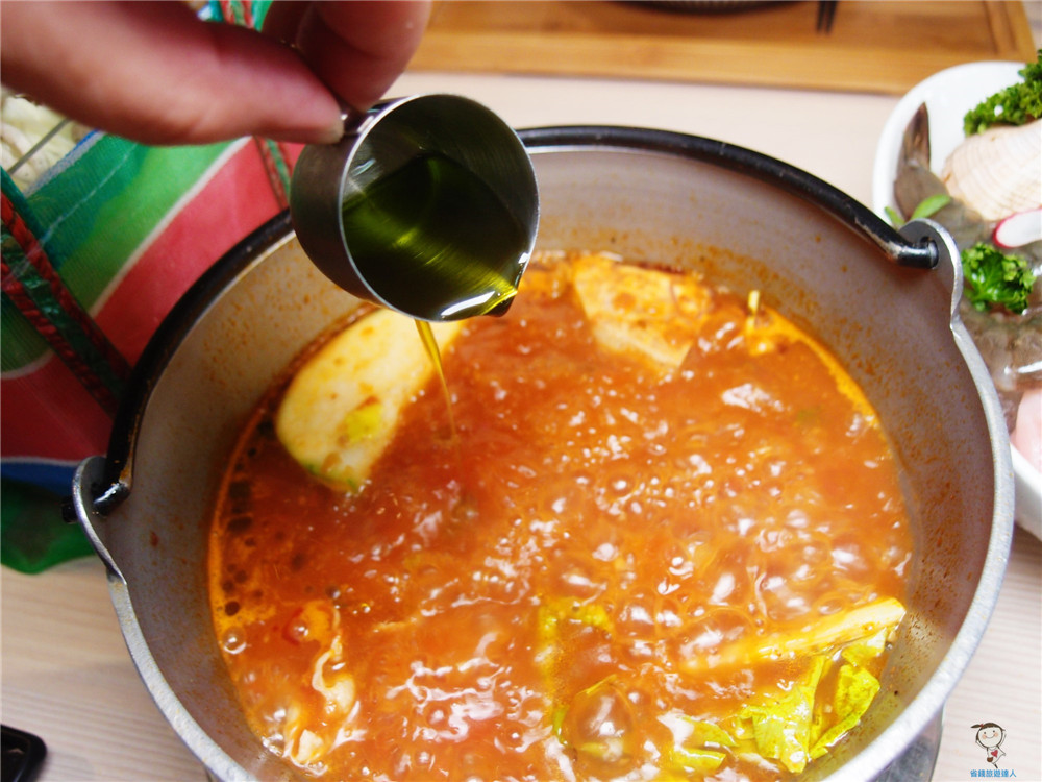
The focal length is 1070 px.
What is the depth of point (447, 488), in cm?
30.4
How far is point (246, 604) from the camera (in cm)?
29.0
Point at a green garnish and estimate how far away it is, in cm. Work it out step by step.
Position in the image: (995, 278)
Edges: (961, 253), (1026, 299)
Span in pixels = sqrt((1026 - 961)^2 + (299 - 253)^2) = 80 px
Real span: about 2.3 cm
Distance from the camera = focal length * real span / span in pixels = 1070 * 2.3 / 80 = 30.8 cm
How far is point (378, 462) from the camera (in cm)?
31.1
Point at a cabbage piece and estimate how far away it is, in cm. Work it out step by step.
Position in the image: (805, 637)
Edges: (680, 668), (903, 612)
Span in pixels = sqrt((903 - 680)^2 + (668 - 612)^2) = 230 px
Real span: about 5.8 cm
Distance from the camera = focal length * real span / span in pixels = 1070 * 5.8 / 230 = 27.0 cm
